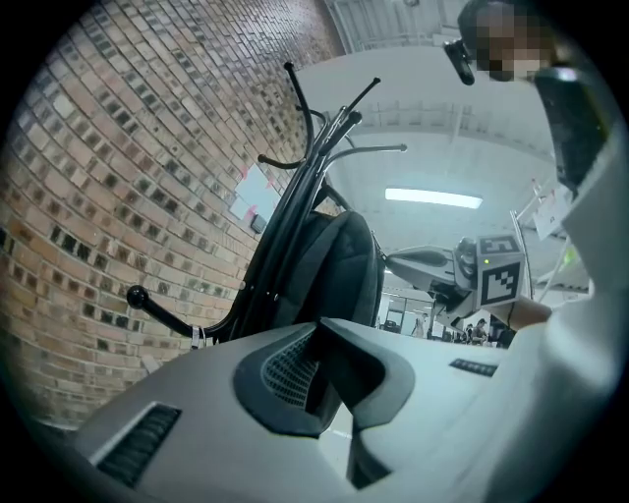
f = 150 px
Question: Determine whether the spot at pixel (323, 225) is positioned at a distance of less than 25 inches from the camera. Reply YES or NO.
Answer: YES

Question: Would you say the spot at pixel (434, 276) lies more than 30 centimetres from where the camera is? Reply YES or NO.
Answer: NO

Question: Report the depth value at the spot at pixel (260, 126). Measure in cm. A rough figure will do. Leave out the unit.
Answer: 67

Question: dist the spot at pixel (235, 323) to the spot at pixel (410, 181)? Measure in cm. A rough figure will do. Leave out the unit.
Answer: 226

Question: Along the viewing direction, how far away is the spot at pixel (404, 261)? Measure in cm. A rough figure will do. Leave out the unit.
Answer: 20

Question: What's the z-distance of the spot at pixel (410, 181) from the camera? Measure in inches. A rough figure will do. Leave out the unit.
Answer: 66

